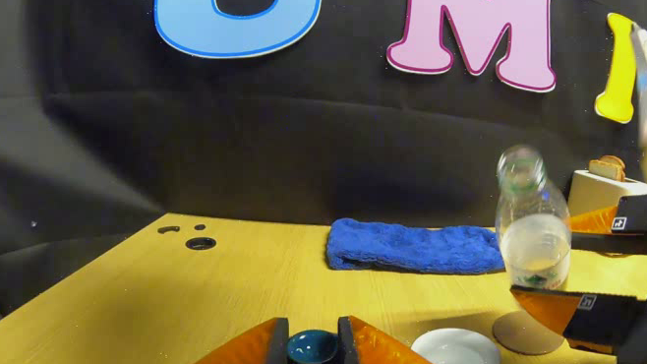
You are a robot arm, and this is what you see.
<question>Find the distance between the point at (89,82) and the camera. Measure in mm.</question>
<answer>442</answer>
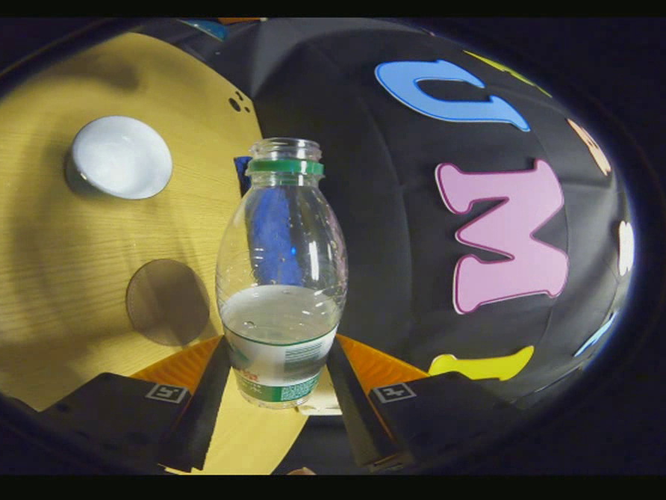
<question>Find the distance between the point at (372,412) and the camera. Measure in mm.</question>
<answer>62</answer>
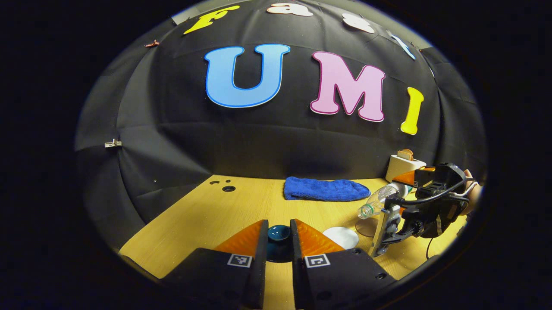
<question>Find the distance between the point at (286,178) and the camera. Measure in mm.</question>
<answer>631</answer>
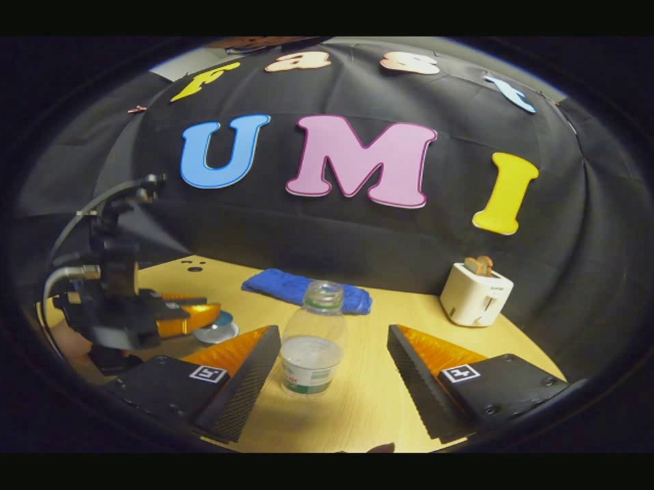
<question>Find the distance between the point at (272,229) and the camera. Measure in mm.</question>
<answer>648</answer>
